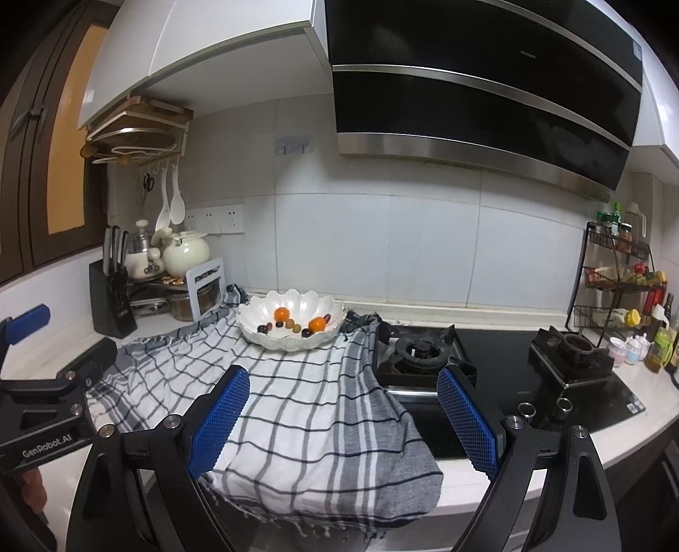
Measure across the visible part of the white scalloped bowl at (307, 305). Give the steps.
Actual size: about 27.4 cm
Edges: (236, 315), (341, 324)
Size in the image = sqrt((341 - 236)^2 + (324 - 315)^2) = 105 px
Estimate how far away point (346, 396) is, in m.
0.44
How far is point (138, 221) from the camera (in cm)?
65.3
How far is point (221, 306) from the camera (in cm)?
75.6
